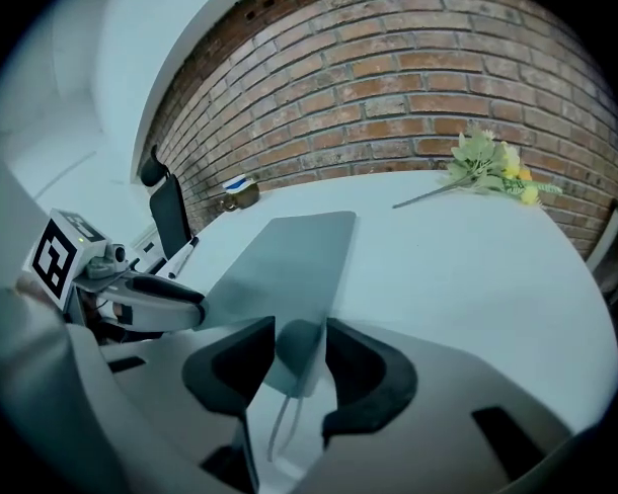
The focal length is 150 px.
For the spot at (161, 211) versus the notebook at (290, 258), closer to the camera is the notebook at (290, 258).
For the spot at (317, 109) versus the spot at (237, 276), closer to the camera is the spot at (237, 276).
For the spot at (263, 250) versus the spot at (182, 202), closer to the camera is the spot at (263, 250).
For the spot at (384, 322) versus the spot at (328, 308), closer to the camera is the spot at (384, 322).
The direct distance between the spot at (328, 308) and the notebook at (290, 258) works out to 2.4 inches.
